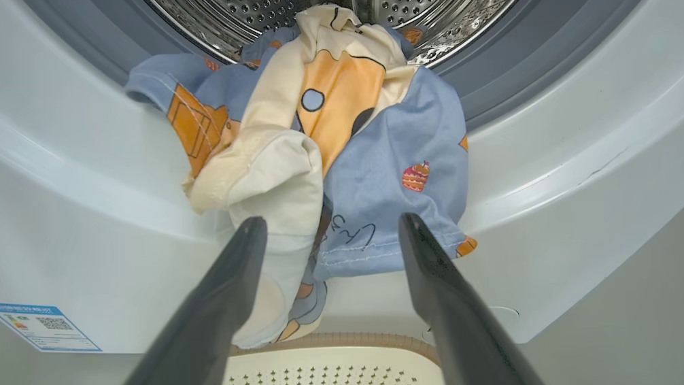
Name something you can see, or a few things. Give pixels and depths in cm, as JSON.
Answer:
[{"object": "blue label", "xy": [39, 327], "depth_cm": 31.3}, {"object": "clothes", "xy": [343, 152], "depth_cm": 17.9}]

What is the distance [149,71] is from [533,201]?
9.92 inches

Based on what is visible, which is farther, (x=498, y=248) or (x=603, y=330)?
(x=603, y=330)

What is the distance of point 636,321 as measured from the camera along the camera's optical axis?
0.501 m

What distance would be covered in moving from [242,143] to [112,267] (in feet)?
0.577

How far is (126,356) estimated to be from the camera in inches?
15.54

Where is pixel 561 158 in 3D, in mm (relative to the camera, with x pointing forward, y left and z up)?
(222, -148, 23)

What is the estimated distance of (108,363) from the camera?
38.9cm

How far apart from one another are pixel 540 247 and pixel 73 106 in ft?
1.110

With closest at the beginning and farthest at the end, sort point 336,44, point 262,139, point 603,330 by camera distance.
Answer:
1. point 262,139
2. point 336,44
3. point 603,330

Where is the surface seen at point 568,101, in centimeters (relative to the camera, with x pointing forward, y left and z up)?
(19.7, -13.8, 5.6)

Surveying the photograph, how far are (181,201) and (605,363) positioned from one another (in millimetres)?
562

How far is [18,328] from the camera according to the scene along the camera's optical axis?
1.027 feet

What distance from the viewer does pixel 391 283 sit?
0.978ft

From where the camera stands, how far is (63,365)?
381 millimetres

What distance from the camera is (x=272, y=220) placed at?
6.85 inches

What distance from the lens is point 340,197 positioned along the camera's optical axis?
176 millimetres

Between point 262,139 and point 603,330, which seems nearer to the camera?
point 262,139
